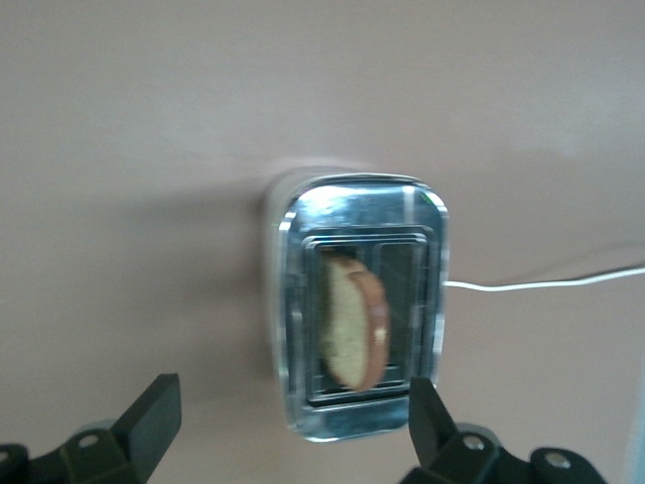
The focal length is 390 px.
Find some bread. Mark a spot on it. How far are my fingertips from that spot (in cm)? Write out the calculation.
Where the fingertips would meet: at (299, 385), depth ≈ 16.4 cm
Bread: at (355, 332), depth ≈ 30.9 cm
Ahead = object depth - fingertip depth = 30.9 - 16.4 = 14.5 cm
Right of the fingertips ≈ 3.5 cm
Down from the fingertips ≈ 1.0 cm
Total distance = sqrt(ahead^2 + right^2 + down^2) = sqrt(14.5^2 + 3.5^2 + 1.0^2) = 14.9 cm
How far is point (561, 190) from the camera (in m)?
0.58
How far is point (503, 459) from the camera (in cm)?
10.1
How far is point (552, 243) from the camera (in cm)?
59.5
